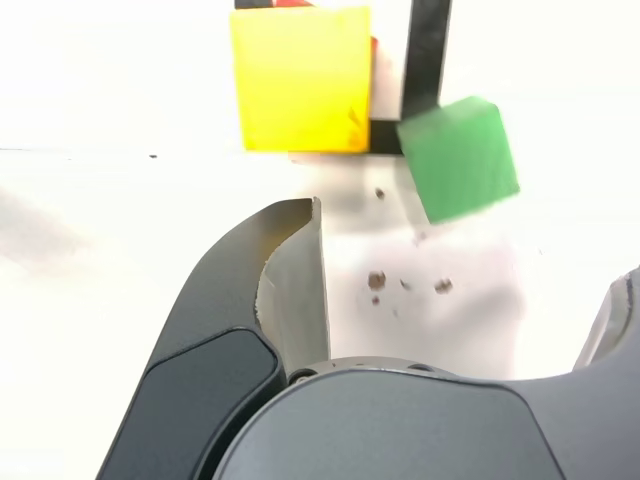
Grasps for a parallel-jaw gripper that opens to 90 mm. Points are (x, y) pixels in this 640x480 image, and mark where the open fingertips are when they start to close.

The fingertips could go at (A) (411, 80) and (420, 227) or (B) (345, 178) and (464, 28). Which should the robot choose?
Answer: A

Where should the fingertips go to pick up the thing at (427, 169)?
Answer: [[386, 176], [516, 125]]

